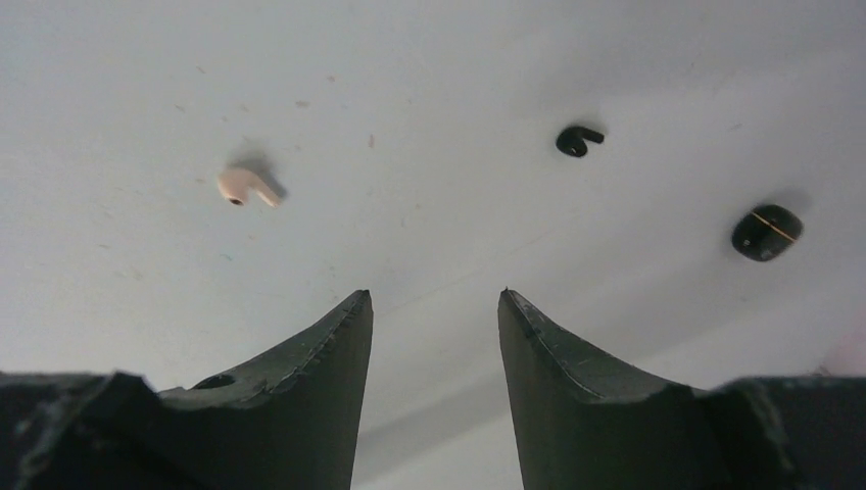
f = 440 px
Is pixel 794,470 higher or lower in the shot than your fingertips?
lower

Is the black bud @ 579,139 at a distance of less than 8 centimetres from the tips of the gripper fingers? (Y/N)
N

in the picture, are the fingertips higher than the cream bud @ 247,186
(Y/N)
N

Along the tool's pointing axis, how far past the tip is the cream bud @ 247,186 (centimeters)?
7.8 centimetres

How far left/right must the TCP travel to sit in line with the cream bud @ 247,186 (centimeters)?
left 9.3 centimetres

